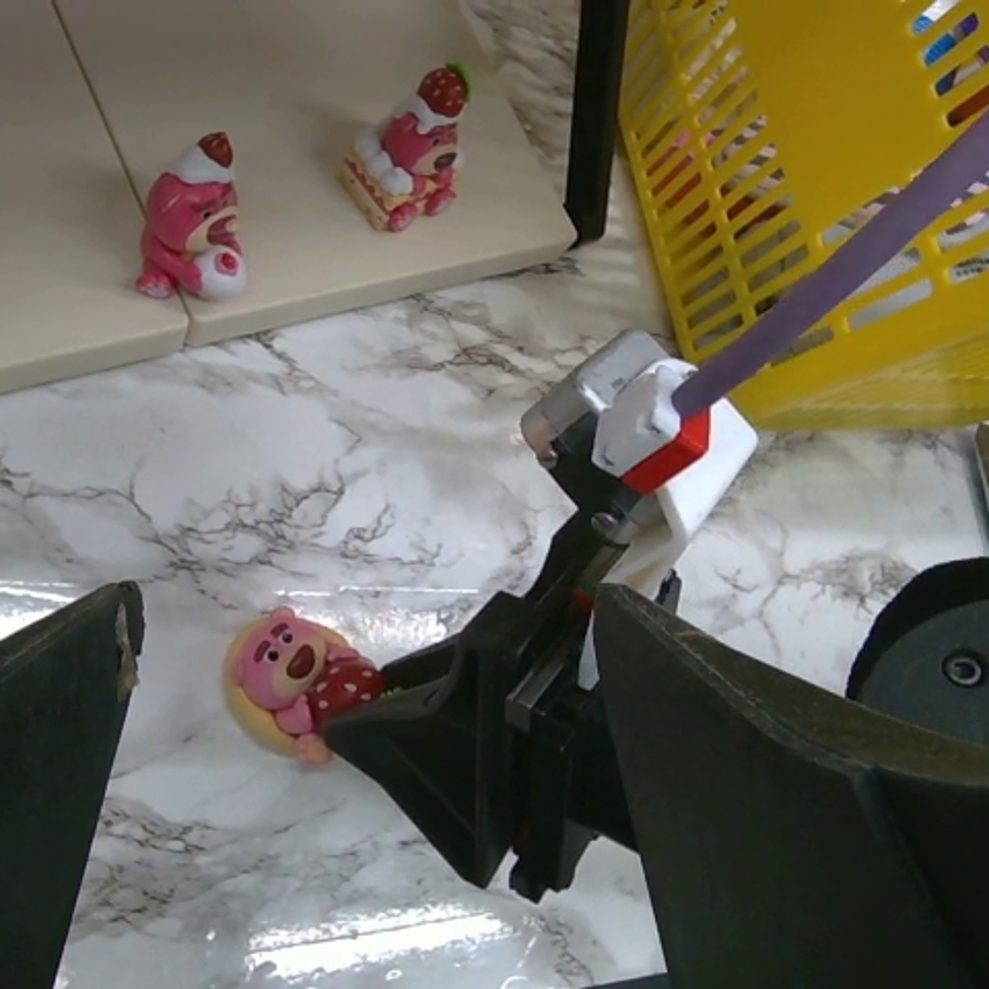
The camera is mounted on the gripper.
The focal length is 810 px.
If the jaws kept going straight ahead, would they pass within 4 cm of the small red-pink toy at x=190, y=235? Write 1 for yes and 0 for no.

0

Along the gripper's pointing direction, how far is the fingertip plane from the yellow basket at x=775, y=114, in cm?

Along the gripper's pointing direction, the yellow basket at x=775, y=114 lies ahead of the fingertips by 33.1 cm.

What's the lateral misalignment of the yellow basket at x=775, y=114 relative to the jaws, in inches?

I need to move sideways to line up with the yellow basket at x=775, y=114, and the move is 7.8 in right.

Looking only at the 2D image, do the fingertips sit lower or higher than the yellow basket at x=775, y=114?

In the 2D image, the fingertips appear lower than the yellow basket at x=775, y=114.

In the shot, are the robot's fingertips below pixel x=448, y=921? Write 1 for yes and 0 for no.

0.

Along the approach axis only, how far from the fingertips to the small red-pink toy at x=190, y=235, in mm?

Depth-wise, along the approach, the small red-pink toy at x=190, y=235 lies in front of the fingers by 193 mm.

